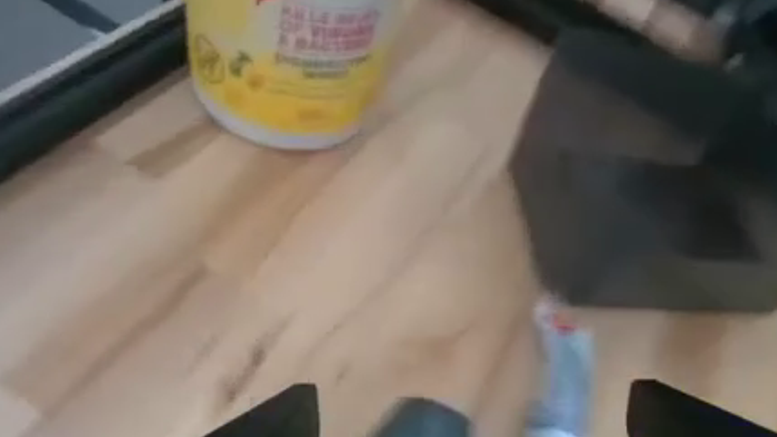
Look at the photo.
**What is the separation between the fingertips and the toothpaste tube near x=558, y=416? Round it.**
7 inches away.

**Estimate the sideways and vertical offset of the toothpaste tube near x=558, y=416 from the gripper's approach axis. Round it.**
It's 2 inches to the right and 4 inches down in the gripper's frame.

